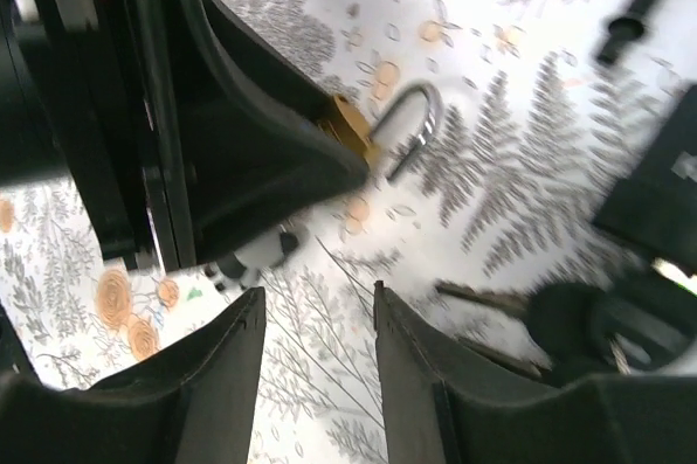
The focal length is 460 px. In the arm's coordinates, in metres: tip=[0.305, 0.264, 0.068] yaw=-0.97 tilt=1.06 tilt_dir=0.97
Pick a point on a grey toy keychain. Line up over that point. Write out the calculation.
Grey toy keychain: at (435, 108)
Going straight down, the gripper lands at: (391, 292)
Gap right in the picture ≈ 0.022 m
Gap up in the picture ≈ 0.075 m
Picture right, in the arm's axes = (cos(yaw), sin(yaw)) = (cos(-0.97), sin(-0.97)) = (0.565, -0.825)
Picture up, in the arm's axes = (-sin(yaw), cos(yaw)) = (0.825, 0.565)
Move = gap right × picture right + gap up × picture up = 0.022 × (0.565, -0.825) + 0.075 × (0.825, 0.565) = (0.074, 0.024) m
Target = tip + move = (0.305, 0.264) + (0.074, 0.024) = (0.379, 0.288) m
Length of the move = √(0.074² + 0.024²) = 0.078 m
Lined up before the move (within 0.02 m)? 0.078 ≥ 0.02, so no
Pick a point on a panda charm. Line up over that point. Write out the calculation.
Panda charm: at (241, 268)
Going straight down, the gripper lands at: (391, 292)
Gap right in the picture ≈ -0.073 m
Gap up in the picture ≈ 0.011 m
Picture right, in the arm's axes = (cos(yaw), sin(yaw)) = (cos(-0.97), sin(-0.97)) = (0.565, -0.825)
Picture up, in the arm's axes = (-sin(yaw), cos(yaw)) = (0.825, 0.565)
Move = gap right × picture right + gap up × picture up = -0.073 × (0.565, -0.825) + 0.011 × (0.825, 0.565) = (-0.032, 0.066) m
Target = tip + move = (0.305, 0.264) + (-0.032, 0.066) = (0.273, 0.330) m
Length of the move = √((-0.032)² + 0.066²) = 0.073 m
Lined up before the move (within 0.02 m)? 0.073 ≥ 0.02, so no
